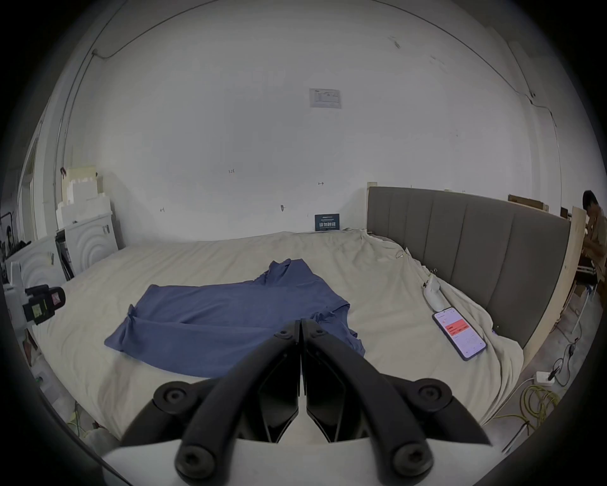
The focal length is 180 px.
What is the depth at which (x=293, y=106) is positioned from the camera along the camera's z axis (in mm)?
1005

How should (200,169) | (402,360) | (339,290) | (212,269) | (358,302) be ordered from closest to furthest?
(402,360) < (358,302) < (339,290) < (212,269) < (200,169)

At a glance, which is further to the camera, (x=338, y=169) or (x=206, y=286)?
(x=338, y=169)

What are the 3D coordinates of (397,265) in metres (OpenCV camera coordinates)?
(0.358, 0.084, 0.622)

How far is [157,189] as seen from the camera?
1.079 meters

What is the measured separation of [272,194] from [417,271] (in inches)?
38.59

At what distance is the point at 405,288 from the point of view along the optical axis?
1.605ft

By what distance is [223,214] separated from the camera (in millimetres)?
1195

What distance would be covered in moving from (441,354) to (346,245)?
671mm

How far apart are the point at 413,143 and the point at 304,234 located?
45.49 inches

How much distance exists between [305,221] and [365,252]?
582 millimetres

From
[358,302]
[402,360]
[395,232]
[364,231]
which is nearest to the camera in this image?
[402,360]

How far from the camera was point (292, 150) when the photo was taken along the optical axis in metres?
1.105

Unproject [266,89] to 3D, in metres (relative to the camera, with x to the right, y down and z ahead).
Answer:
(-0.258, -1.081, 0.943)

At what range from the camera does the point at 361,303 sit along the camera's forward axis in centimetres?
45.7

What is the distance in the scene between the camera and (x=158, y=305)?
431mm

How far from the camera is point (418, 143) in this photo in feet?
3.679

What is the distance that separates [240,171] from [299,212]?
0.502 m

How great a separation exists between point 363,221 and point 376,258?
0.639 metres

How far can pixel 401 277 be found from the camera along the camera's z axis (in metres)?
0.540

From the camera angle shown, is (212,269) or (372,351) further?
(212,269)

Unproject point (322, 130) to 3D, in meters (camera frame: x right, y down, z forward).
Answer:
(0.129, -0.770, 1.074)

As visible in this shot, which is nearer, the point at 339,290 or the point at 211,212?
the point at 339,290
